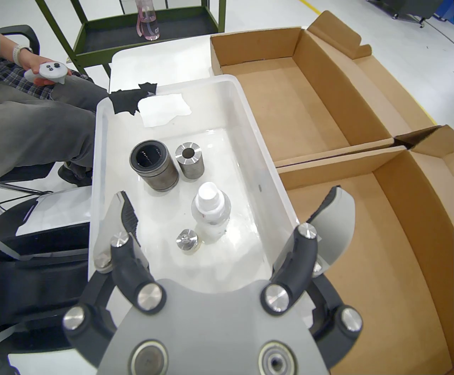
* **viewer distance to the small silver cap:** 20.2 cm.
* **the grey steel sleeve length:** 5.8 cm.
* **the grey steel sleeve width, estimated:** 3.6 cm.
* **distance camera to the grey steel sleeve:** 24.2 cm.
